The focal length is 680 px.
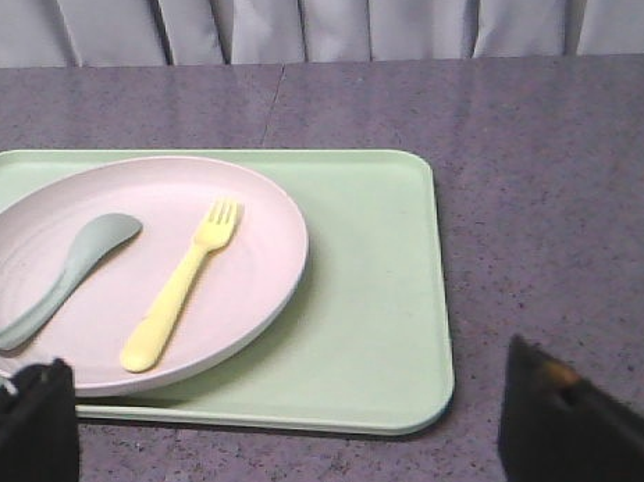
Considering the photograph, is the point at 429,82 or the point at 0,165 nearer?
the point at 0,165

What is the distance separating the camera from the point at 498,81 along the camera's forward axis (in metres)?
0.668

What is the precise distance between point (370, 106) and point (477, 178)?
0.150 meters

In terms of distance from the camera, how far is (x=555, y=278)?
441 millimetres

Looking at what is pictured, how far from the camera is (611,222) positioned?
19.05 inches

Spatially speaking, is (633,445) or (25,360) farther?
(25,360)

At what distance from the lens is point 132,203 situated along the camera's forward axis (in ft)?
1.658

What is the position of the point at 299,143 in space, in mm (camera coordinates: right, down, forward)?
(-19, -85, 592)

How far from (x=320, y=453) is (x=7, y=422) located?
0.270 meters

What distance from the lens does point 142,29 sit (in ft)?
2.386

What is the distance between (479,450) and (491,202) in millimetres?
215

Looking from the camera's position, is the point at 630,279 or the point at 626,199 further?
the point at 626,199

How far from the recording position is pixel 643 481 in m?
0.079

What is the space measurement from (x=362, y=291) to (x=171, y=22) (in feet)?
1.423

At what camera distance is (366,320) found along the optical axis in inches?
16.21

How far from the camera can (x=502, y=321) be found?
0.412 meters

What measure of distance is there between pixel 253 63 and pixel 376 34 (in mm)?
134

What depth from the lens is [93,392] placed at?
34.3 cm

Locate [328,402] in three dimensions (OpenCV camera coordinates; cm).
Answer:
(0.3, 8.5, 36.5)

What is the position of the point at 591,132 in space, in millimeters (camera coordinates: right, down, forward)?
(220, -89, 581)

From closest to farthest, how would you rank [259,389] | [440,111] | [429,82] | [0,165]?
[259,389] → [0,165] → [440,111] → [429,82]

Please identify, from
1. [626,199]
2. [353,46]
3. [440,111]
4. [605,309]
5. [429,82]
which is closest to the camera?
[605,309]

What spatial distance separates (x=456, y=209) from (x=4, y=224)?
0.319m
